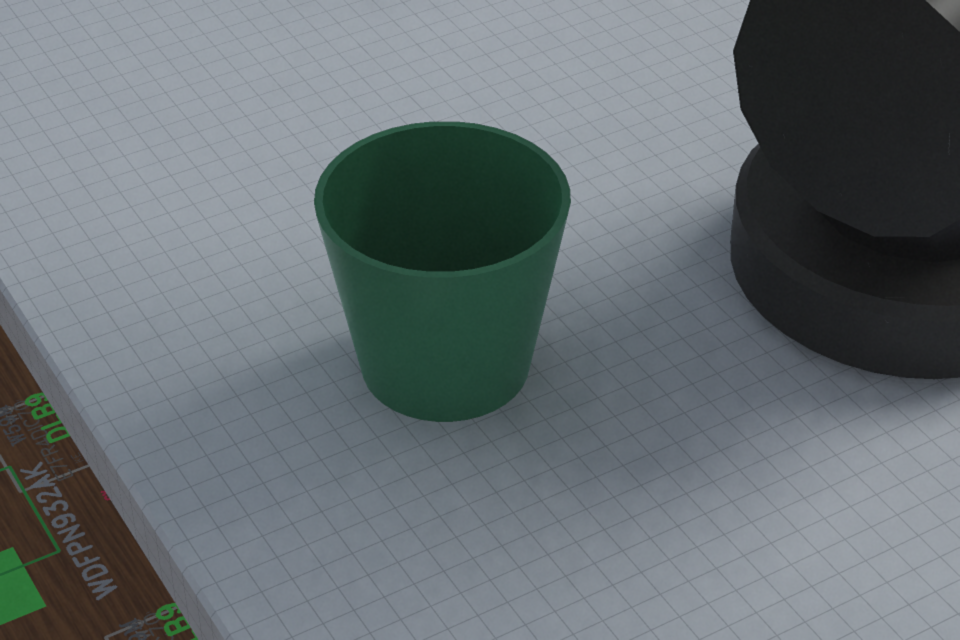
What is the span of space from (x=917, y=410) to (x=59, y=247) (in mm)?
334

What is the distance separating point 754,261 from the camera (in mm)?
769

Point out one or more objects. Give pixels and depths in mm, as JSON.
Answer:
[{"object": "cup", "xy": [443, 225], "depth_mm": 762}]

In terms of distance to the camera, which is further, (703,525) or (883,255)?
(883,255)

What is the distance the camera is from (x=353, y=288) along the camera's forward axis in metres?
0.702

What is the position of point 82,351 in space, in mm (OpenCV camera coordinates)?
(-147, 12, 767)

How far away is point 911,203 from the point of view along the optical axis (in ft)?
2.326

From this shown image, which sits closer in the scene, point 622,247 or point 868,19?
point 868,19

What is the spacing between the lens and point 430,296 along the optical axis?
68.5cm

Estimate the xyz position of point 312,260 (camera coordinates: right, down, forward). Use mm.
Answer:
(-65, -23, 807)

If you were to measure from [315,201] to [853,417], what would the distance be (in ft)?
0.675

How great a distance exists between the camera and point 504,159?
0.742 meters

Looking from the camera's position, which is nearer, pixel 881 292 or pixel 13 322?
pixel 881 292

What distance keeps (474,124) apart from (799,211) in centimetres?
12.8

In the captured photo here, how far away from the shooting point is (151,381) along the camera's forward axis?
755mm

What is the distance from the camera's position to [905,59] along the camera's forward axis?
679 mm

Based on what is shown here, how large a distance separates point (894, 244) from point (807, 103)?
0.068 meters

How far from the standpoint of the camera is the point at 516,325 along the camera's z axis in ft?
2.335
